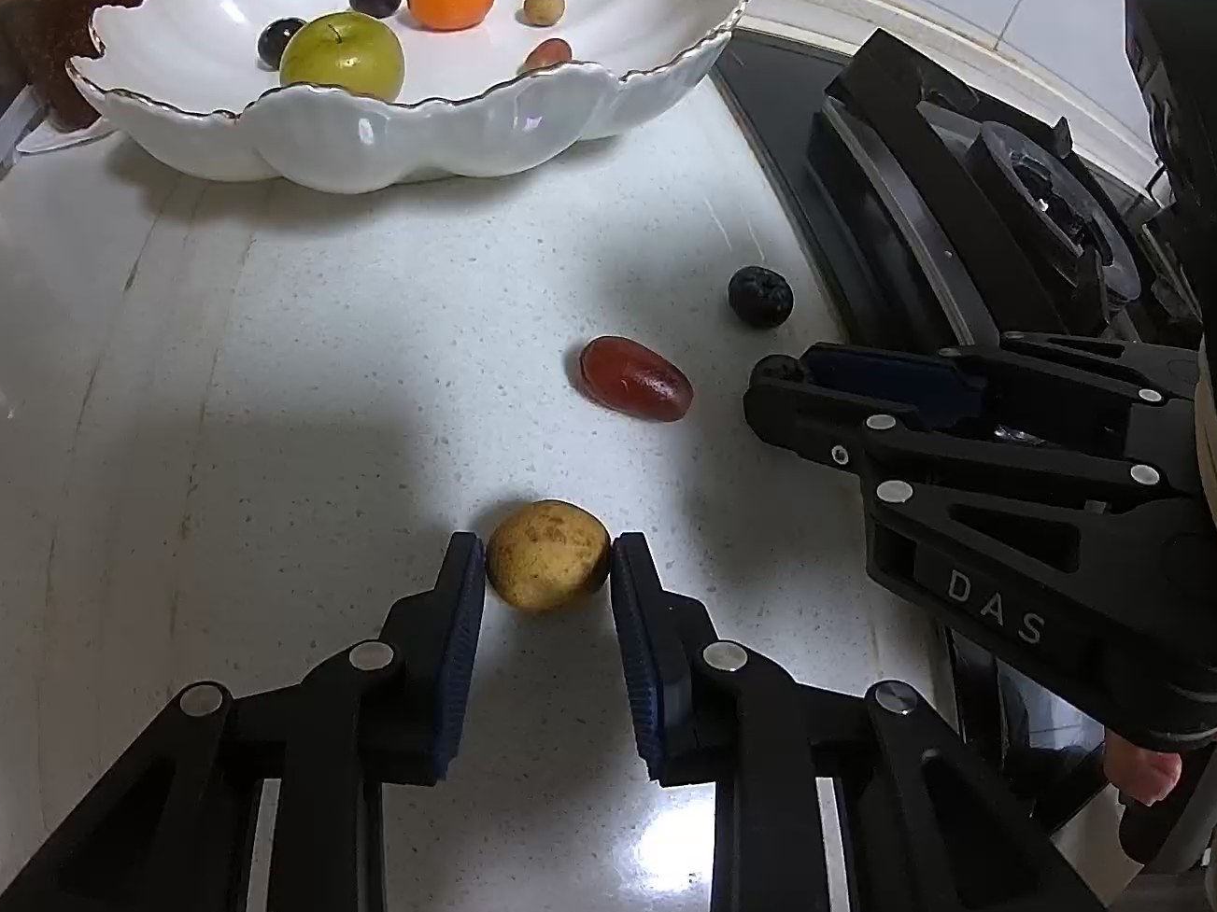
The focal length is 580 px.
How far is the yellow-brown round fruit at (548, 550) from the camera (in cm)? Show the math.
Physical size ≈ 2.4 cm
Edge pixels: (548, 500), (548, 610)
Size in pixels = 610 - 500 = 110 px
Distance = focal length * physical size / size in pixels = 580 * 2.4 / 110 = 12.7 cm
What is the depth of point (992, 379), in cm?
11.9
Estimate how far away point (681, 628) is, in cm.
8.7
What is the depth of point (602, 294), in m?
0.178
